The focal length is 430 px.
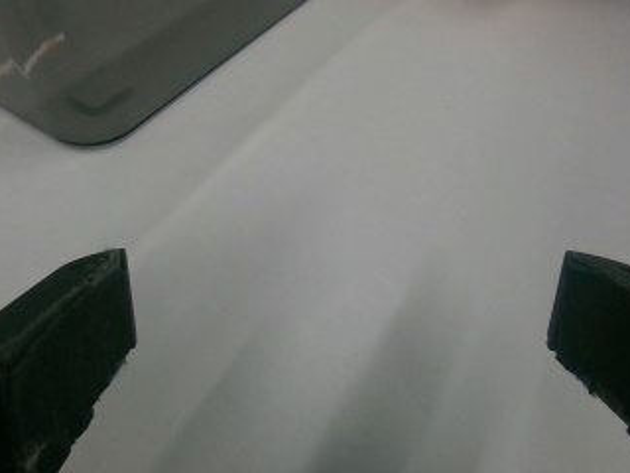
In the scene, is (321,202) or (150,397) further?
(321,202)

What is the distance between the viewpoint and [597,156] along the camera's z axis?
212 mm

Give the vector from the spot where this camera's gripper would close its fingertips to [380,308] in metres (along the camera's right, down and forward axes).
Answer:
(0.017, 0.018, 0.039)

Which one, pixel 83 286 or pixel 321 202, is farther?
pixel 321 202

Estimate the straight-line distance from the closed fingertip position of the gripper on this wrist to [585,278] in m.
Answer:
0.06

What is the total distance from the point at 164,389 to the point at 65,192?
3.46 inches

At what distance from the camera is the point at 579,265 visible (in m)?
0.08

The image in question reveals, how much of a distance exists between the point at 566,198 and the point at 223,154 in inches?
6.05

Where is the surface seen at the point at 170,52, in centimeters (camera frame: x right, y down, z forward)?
(-7.3, -9.2, 21.2)

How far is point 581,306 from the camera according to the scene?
8.1 centimetres

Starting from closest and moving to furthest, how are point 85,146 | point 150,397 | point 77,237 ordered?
point 150,397, point 77,237, point 85,146

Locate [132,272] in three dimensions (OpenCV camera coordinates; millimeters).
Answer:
(-63, 13, 147)

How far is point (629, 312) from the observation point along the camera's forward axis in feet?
0.24

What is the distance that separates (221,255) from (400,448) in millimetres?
87

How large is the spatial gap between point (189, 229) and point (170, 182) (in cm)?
2.5

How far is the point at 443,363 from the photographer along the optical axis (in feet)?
0.48

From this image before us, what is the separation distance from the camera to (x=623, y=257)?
0.18m

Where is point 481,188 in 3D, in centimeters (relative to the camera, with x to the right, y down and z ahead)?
(7.3, -2.1, 19.1)

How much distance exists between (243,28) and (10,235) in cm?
15.7

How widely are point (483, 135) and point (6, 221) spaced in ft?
0.68

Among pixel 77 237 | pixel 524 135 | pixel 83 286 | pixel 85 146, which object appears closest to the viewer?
pixel 83 286

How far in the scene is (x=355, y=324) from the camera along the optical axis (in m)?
0.15

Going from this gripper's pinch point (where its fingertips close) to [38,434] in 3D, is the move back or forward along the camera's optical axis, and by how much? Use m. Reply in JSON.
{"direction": "back", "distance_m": 0.057}

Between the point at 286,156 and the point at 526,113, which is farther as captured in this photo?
the point at 526,113

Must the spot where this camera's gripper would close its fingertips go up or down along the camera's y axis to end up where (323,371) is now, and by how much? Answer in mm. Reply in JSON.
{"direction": "down", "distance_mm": 36}

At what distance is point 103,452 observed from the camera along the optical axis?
0.386 ft

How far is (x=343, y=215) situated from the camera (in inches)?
6.82
